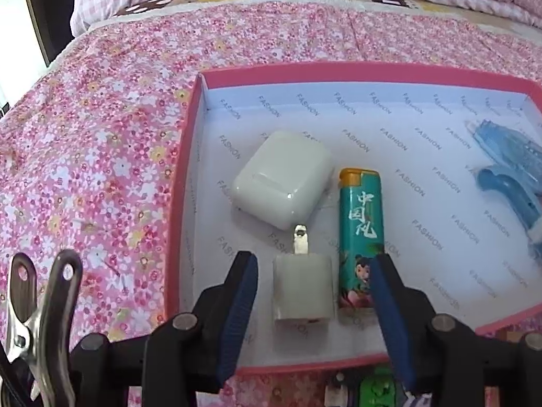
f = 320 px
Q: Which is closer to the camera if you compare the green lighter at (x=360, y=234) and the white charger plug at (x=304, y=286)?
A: white charger plug
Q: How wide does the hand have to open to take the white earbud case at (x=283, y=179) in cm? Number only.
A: 4.2
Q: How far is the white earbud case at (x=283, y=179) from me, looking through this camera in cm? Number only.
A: 16.0
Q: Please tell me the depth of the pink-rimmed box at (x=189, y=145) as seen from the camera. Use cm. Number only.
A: 16.6
